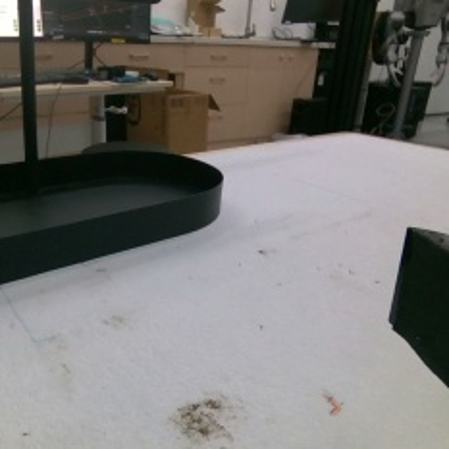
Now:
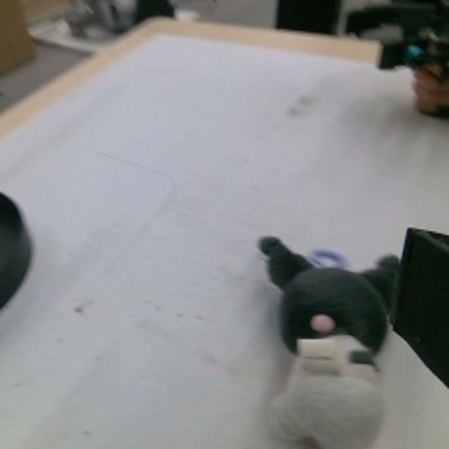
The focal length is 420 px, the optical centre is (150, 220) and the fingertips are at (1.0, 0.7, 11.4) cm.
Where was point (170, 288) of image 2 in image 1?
[365, 262]
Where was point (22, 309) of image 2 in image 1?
[203, 238]
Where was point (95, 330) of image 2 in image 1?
[278, 268]
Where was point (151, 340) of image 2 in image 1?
[341, 288]
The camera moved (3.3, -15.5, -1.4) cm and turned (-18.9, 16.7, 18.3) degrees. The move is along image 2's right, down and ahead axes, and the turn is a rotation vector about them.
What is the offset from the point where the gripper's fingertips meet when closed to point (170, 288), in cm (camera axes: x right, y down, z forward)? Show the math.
Same point in image 1: (365, 262)
Lens distortion: small
Without the rotation = (365, 262) rotated by (18.9, -16.7, -18.3) degrees = (214, 78)
Parallax in y = 78 - 288 = -210 px
Pixels from centre = 78 - 220 = -142 px
Depth = (focal length · move down - pixels from centre · move ahead) / parallax = (420 · (-15.5) - (-142) · (-1.4)) / (-210) = (-6510 - 198.8) / (-210) = -6708.8 / (-210) = 31.9 cm
Right of the camera = (x - centre x) · depth / focal length = (170 - 150) · 31.9 / 420 = 1.5 cm
Down from the camera = (y - centre y) · depth / focal length = (288 - 220) · 31.9 / 420 = 5.2 cm
Offset = (right, down, depth) - fingertips = (1.5, 5.2, 31.9) - (1.0, 0.7, 11.4) = (0.5, 4.5, 20.5) cm
If I closed now, would that point be between the fingertips? no
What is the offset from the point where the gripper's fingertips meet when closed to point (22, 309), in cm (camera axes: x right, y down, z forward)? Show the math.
Same point in image 1: (203, 238)
Lens distortion: small
Without the rotation = (203, 238) rotated by (18.9, -16.7, -18.3) degrees = (60, 99)
Parallax in y = 99 - 309 = -210 px
Pixels from centre = 99 - 220 = -121 px
Depth = (focal length · move down - pixels from centre · move ahead) / parallax = (420 · (-15.5) - (-121) · (-1.4)) / (-210) = (-6510 - 169.4) / (-210) = -6679.4 / (-210) = 31.8 cm
Right of the camera = (x - centre x) · depth / focal length = (22 - 150) · 31.8 / 420 = -9.7 cm
Down from the camera = (y - centre y) · depth / focal length = (309 - 220) · 31.8 / 420 = 6.7 cm
Offset = (right, down, depth) - fingertips = (-9.7, 6.7, 31.8) - (1.0, 0.7, 11.4) = (-10.7, 6.0, 20.4) cm
If I closed now, would that point be between the fingertips? no
